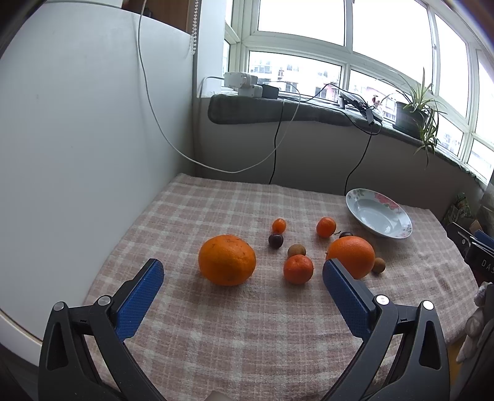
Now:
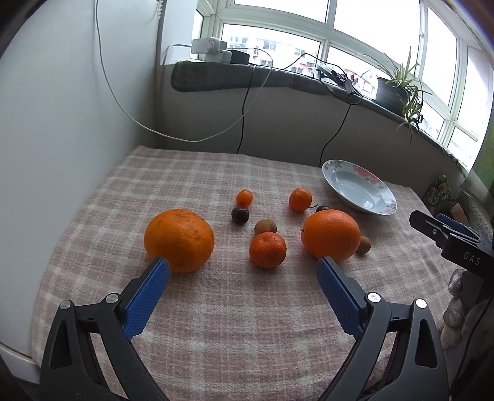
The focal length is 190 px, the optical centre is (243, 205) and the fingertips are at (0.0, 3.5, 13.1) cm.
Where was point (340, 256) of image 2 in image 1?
[357, 275]
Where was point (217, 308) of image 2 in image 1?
[256, 315]
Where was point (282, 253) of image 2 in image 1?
[310, 272]
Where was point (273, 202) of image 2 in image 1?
[303, 230]
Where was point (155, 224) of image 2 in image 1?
[209, 247]
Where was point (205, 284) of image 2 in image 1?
[246, 296]
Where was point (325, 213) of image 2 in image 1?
[346, 239]
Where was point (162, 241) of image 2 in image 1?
[216, 260]
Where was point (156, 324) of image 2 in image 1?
[205, 327]
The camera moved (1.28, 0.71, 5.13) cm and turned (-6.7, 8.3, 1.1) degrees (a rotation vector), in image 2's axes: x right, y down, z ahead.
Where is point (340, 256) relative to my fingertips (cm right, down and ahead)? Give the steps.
Same point in image 1: (357, 275)
Lens distortion: too large to triangulate
Depth: about 19.2 cm
Right of the camera: about 11.2 cm
Down from the camera: about 5.8 cm
Offset = (right, down, depth) - fingertips = (11.2, 5.8, 19.2) - (0.0, 3.5, 13.1) = (11.2, 2.3, 6.1) cm
Would the fingertips close on that exact spot? no
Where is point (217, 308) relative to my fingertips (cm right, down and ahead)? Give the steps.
Same point in image 1: (256, 315)
Lens distortion: too large to triangulate
Depth: about 16.3 cm
Right of the camera: about -2.5 cm
Down from the camera: about 10.0 cm
Offset = (right, down, depth) - fingertips = (-2.5, 10.0, 16.3) - (0.0, 3.5, 13.1) = (-2.5, 6.5, 3.2) cm
Would the fingertips close on that exact spot? no
